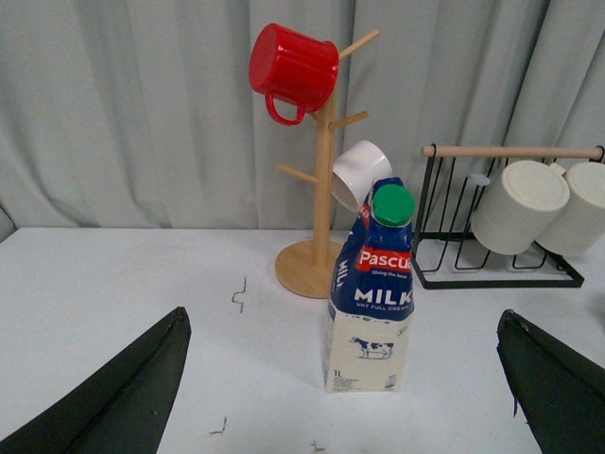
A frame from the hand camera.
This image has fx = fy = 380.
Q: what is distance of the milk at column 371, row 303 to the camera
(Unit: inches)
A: Roughly 11.7 inches.
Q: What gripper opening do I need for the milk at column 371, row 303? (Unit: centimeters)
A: Roughly 7.0 centimeters.
